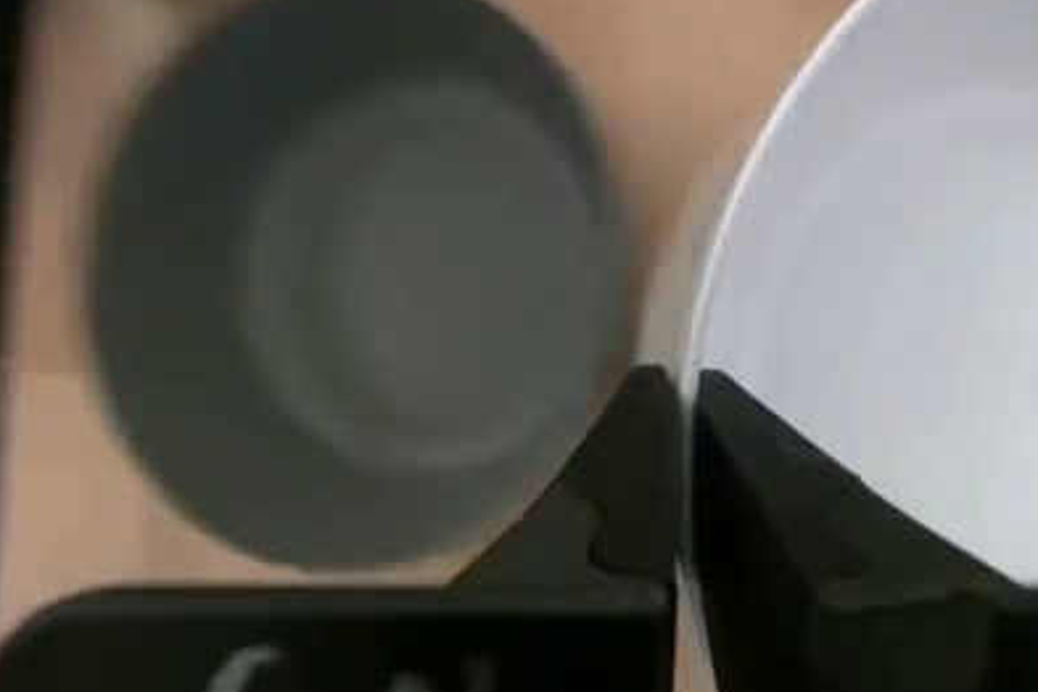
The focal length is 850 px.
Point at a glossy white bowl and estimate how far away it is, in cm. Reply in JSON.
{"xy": [1031, 254], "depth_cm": 14.9}
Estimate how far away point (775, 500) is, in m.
0.071
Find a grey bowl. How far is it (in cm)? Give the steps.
Pixel: (357, 254)
Opposite edges: (99, 368), (610, 182)
Size in the image = √((610 - 99)² + (368 - 182)²) = 544 px
Actual size ≈ 16.7 cm
Distance from the camera = focal length · actual size / size in the image = 850 · 16.7 / 544 = 26.1 cm
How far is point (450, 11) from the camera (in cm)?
24.8
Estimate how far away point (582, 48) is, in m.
0.271
